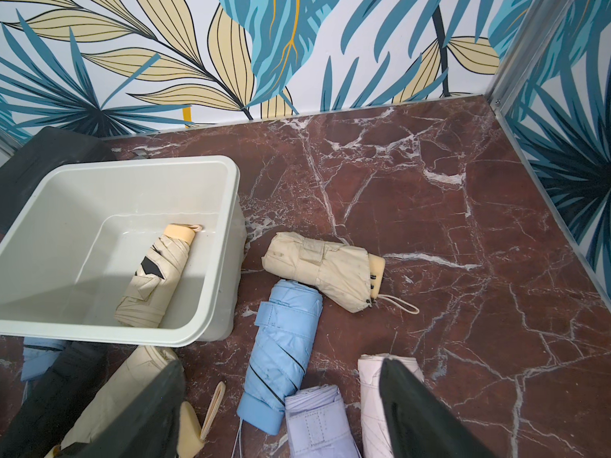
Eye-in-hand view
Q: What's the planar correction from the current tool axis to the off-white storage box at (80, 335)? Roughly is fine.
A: left by 20 centimetres; down by 11 centimetres
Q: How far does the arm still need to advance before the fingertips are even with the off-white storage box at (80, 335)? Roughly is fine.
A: 11 centimetres
